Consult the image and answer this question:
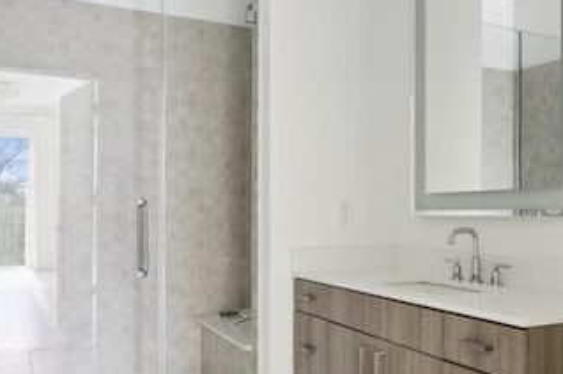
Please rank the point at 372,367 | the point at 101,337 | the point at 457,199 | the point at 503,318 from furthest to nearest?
the point at 101,337 → the point at 457,199 → the point at 372,367 → the point at 503,318

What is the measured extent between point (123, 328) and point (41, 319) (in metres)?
0.41

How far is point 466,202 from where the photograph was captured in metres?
2.31

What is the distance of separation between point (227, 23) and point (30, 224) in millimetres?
1487

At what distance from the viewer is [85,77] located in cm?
295

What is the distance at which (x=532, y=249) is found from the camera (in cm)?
201

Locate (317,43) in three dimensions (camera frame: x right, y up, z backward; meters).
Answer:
(0.18, 0.69, -2.70)

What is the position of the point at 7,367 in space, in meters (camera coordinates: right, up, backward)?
(-1.34, -0.89, -2.75)

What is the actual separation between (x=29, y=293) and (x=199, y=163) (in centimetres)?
110

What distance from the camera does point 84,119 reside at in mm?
2919

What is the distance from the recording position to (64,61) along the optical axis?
9.56ft

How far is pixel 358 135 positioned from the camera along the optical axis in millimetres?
2810

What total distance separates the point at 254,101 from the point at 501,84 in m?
1.15

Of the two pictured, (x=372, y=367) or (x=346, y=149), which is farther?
(x=346, y=149)

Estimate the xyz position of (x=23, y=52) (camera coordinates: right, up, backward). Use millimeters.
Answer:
(-1272, 664, -2823)

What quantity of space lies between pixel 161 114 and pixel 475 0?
5.58 feet

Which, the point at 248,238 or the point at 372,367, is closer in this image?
the point at 372,367

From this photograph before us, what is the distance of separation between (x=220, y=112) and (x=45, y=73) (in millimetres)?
943

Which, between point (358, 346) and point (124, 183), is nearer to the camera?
point (358, 346)

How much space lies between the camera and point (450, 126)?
8.02 feet

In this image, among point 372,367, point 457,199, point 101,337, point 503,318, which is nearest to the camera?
point 503,318

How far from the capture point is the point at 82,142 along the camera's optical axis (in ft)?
9.53

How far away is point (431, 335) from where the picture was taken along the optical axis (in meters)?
1.71
